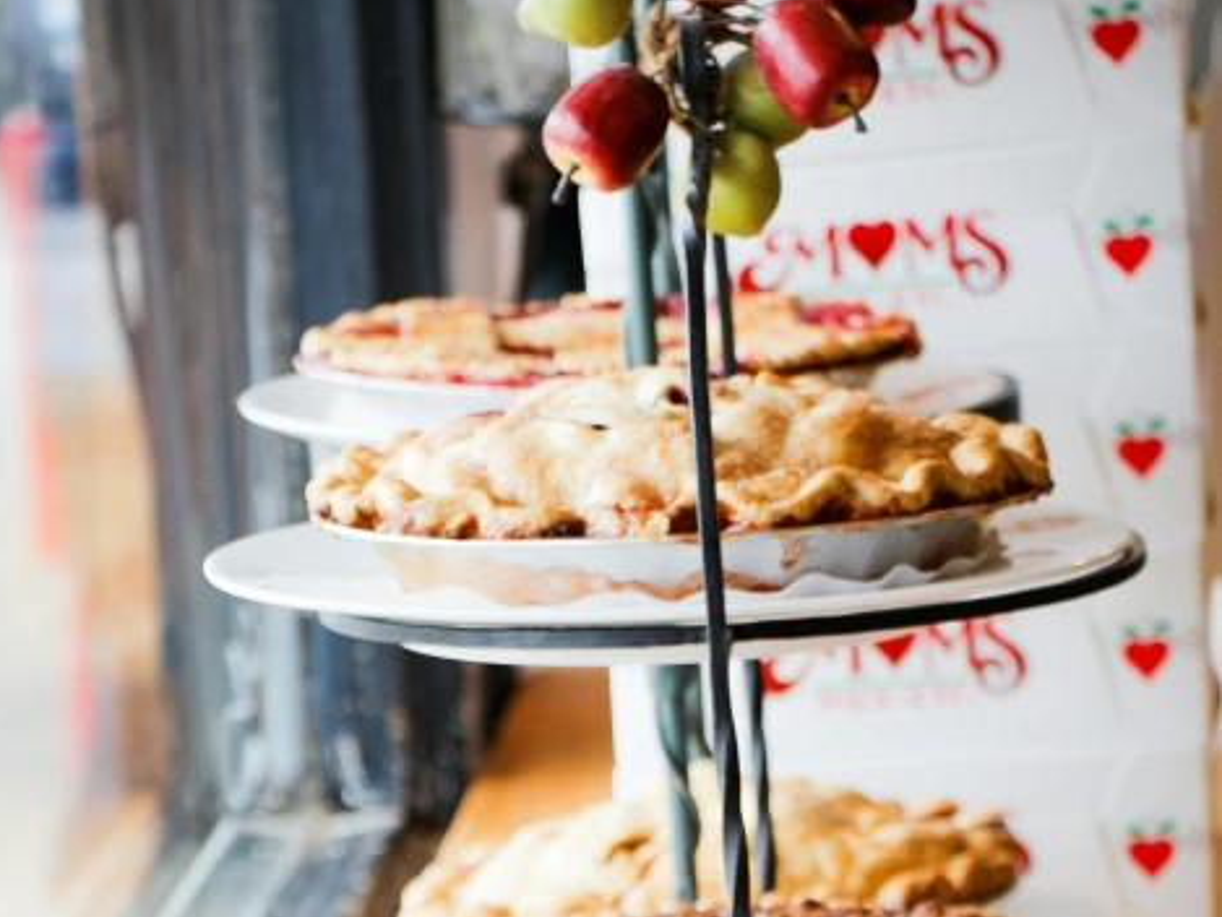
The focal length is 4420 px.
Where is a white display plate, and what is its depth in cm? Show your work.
Position in the image: (376, 595)
Opposite edges: (220, 587), (1119, 556)
Apparent span = √((1119 - 220)² + (587 - 556)²) = 900 px
Actual span ≈ 27.8 cm
Distance from the camera = focal length × actual span / apparent span = 4420 × 27.8 / 900 = 136.5 cm
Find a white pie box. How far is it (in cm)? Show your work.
Position in the image: (1046, 795)
Opposite edges: (613, 702), (1207, 853)
Apparent span = √((1207 - 613)² + (853 - 702)²) = 613 px
Actual span ≈ 28.5 cm
Distance from the camera = focal length × actual span / apparent span = 4420 × 28.5 / 613 = 205.5 cm
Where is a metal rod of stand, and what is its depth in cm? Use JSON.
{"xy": [720, 608], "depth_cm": 126.4}
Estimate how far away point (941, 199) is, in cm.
201.7
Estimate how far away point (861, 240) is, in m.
2.025
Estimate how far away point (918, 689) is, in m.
2.054
